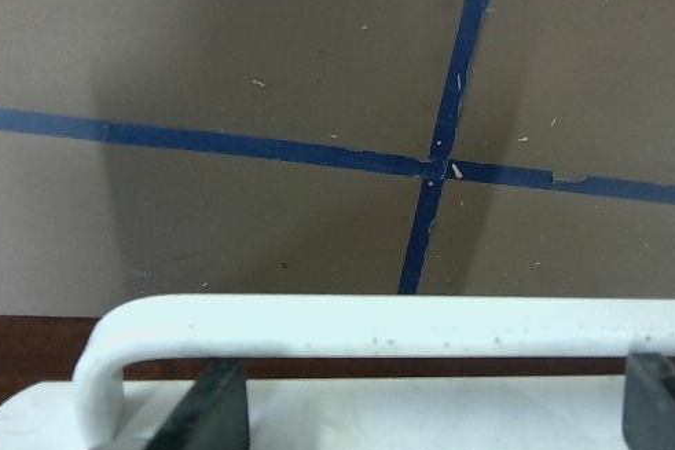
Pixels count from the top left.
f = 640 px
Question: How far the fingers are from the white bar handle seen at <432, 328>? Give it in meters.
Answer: 0.020 m

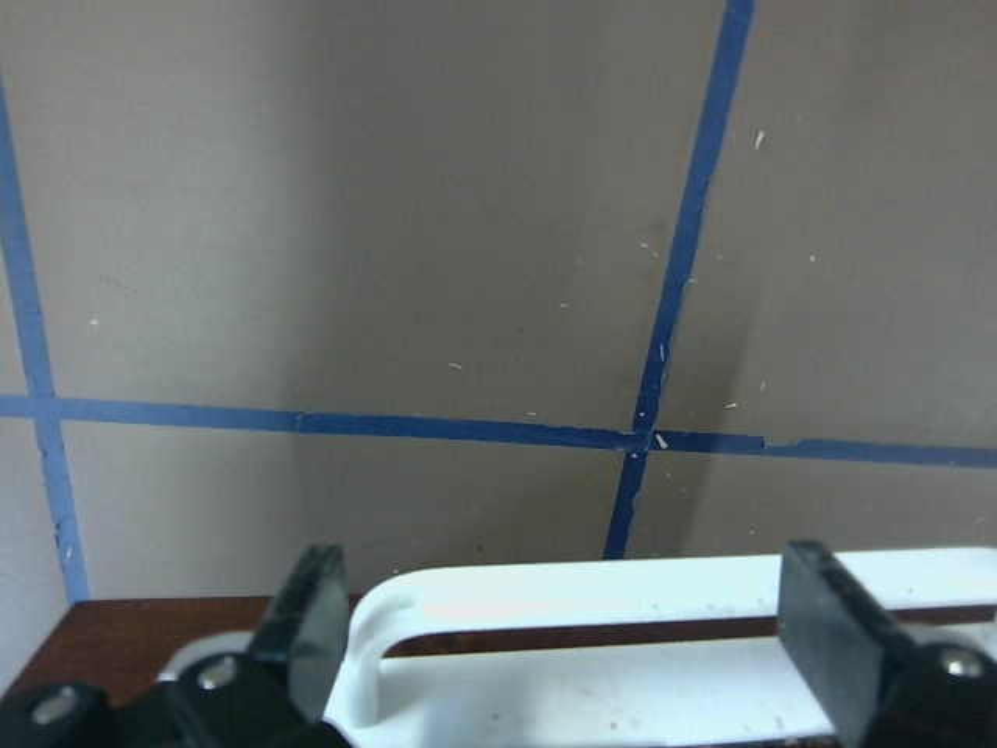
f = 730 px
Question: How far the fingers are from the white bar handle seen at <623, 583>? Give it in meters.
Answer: 0.020 m

